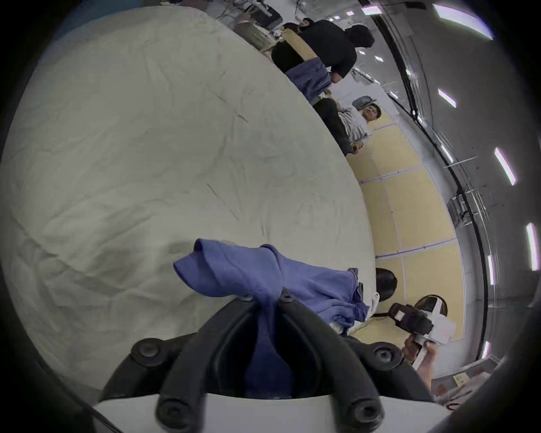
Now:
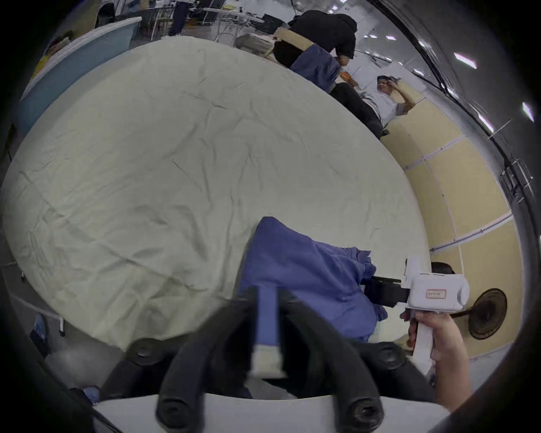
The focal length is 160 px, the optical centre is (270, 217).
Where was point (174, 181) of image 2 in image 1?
[213, 210]
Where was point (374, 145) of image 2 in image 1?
[341, 162]
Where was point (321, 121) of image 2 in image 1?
[311, 142]
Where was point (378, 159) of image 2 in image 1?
[345, 179]
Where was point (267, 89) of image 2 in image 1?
[274, 100]
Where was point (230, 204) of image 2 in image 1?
[261, 235]
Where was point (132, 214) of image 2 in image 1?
[172, 253]
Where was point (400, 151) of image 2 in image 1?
[358, 165]
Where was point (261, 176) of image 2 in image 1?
[279, 206]
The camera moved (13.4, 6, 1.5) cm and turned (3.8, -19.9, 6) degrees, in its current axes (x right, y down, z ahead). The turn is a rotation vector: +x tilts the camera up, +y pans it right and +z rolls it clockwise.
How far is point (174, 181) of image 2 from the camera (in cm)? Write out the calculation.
Match in image 1: (213, 210)
Lens distortion: too large to triangulate
Depth ≈ 19.7 cm
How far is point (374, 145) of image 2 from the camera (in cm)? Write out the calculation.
Match in image 1: (341, 162)
Lens distortion: too large to triangulate
Depth ≈ 74.5 cm
